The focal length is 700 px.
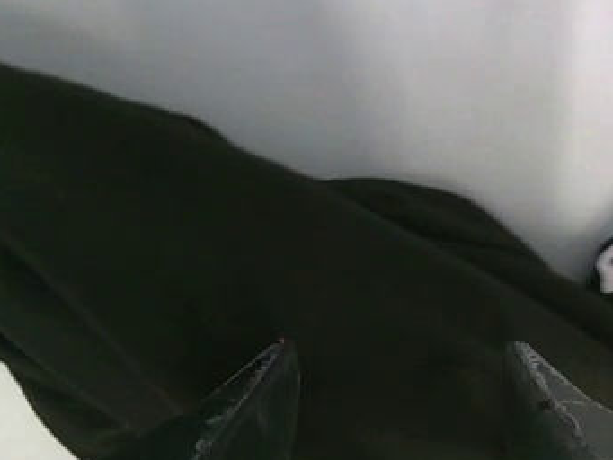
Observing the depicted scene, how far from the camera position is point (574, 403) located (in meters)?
0.102

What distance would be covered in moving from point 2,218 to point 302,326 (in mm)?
66

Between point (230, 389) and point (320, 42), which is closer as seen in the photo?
point (230, 389)

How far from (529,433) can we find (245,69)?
0.107 metres

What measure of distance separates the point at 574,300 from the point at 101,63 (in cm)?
12.5

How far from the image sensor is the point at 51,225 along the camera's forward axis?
15.6 centimetres

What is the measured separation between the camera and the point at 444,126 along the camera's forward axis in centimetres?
17.4

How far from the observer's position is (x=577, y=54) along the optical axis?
164mm

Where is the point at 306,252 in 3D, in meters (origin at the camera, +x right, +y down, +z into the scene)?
(0.000, 0.005, 0.156)

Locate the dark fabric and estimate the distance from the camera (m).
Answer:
(275, 308), 0.157 m

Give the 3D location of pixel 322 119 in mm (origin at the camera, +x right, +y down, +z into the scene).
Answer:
(4, -27, 176)

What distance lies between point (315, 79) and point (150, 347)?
73mm

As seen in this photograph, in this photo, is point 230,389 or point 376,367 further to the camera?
point 376,367

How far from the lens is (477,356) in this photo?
15.6 cm

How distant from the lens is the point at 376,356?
156mm

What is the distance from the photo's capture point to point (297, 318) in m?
0.157

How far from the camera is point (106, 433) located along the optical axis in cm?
19.5
